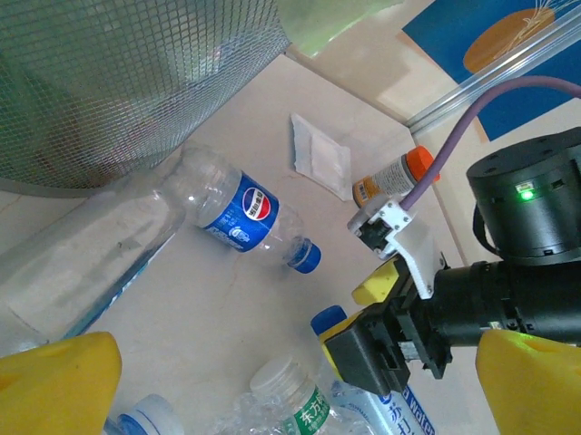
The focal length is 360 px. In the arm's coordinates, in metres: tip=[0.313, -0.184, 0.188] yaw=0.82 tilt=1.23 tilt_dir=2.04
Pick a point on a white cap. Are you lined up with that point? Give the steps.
White cap: pixel (152, 417)
Where the gripper would land if lowered straight down: (82, 417)
Gap right in the picture ≈ 0.022 m
Gap up in the picture ≈ -0.001 m
Picture right, in the arm's axes = (cos(yaw), sin(yaw)) = (cos(0.82), sin(0.82)) = (0.682, 0.731)
Picture up, in the arm's axes = (-sin(yaw), cos(yaw)) = (-0.731, 0.682)
Move = gap right × picture right + gap up × picture up = 0.022 × (0.682, 0.731) + (-0.001) × (-0.731, 0.682) = (0.016, 0.015) m
New position = tip + move = (0.313, -0.184) + (0.016, 0.015) = (0.329, -0.169) m
Length of the move = √(0.016² + 0.015²) = 0.022 m
Lined up (within 0.02 m)? 0.022 ≥ 0.02, so no
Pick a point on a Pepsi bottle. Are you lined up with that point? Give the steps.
Pepsi bottle: pixel (227, 203)
Where the gripper would land if lowered straight down: (82, 417)
Gap right in the picture ≈ 0.040 m
Gap up in the picture ≈ 0.139 m
Picture right, in the arm's axes = (cos(yaw), sin(yaw)) = (cos(0.82), sin(0.82)) = (0.682, 0.731)
Picture up, in the arm's axes = (-sin(yaw), cos(yaw)) = (-0.731, 0.682)
Move = gap right × picture right + gap up × picture up = 0.040 × (0.682, 0.731) + 0.139 × (-0.731, 0.682) = (-0.074, 0.124) m
New position = tip + move = (0.313, -0.184) + (-0.074, 0.124) = (0.239, -0.060) m
Length of the move = √((-0.074)² + 0.124²) = 0.144 m
Lined up (within 0.02 m)? 0.144 ≥ 0.02, so no
